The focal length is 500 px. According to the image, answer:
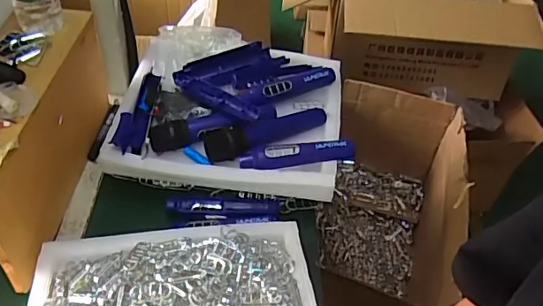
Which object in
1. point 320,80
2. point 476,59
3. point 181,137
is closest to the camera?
point 181,137

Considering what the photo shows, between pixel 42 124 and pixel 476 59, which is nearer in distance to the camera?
pixel 42 124

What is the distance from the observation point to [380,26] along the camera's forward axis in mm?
1324

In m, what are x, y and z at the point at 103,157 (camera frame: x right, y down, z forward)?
(-0.252, 0.006, 0.737)

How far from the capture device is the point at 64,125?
72.2cm

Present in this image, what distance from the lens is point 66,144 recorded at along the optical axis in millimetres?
737

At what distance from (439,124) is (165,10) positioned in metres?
0.89

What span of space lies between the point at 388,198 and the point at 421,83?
17.14 inches

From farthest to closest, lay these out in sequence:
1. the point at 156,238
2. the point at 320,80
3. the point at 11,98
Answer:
1. the point at 320,80
2. the point at 156,238
3. the point at 11,98

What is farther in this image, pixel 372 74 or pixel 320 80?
pixel 372 74

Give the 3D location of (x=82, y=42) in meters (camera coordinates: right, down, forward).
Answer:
(-0.295, -0.173, 0.752)

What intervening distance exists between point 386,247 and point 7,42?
951mm

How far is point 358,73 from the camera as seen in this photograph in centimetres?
155.7

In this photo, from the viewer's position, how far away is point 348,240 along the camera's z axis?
4.146 ft

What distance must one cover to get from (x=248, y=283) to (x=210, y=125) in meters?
0.25

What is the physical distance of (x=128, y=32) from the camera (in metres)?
0.91

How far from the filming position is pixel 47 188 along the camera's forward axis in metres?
0.68

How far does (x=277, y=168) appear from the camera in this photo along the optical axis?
2.413 feet

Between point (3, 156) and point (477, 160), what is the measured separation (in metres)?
1.37

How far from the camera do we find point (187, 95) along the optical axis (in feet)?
2.64

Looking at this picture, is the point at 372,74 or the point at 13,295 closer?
the point at 13,295

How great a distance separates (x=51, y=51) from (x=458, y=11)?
111.1 cm

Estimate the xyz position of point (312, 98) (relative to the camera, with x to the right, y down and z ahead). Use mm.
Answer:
(66, -93, 843)
